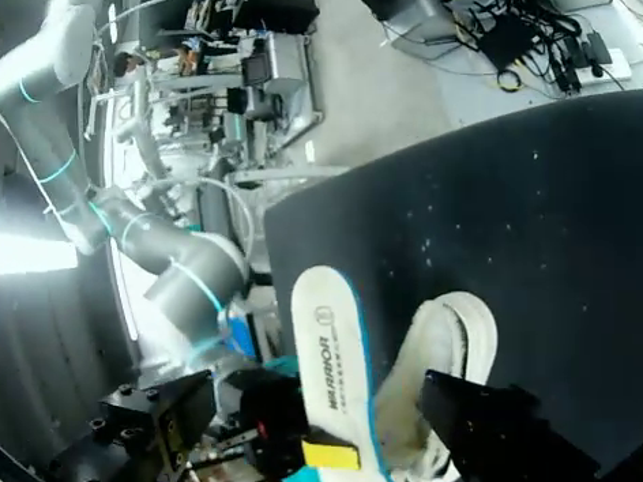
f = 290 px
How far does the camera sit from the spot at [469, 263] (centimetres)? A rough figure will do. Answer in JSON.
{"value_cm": 25}
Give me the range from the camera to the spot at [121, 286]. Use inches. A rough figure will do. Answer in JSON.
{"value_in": 167}
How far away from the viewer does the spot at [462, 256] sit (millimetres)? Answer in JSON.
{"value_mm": 252}
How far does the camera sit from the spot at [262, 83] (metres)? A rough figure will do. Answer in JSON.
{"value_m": 1.74}
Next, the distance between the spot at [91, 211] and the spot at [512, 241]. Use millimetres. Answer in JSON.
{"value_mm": 681}
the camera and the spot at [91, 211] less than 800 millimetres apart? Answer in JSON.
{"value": true}
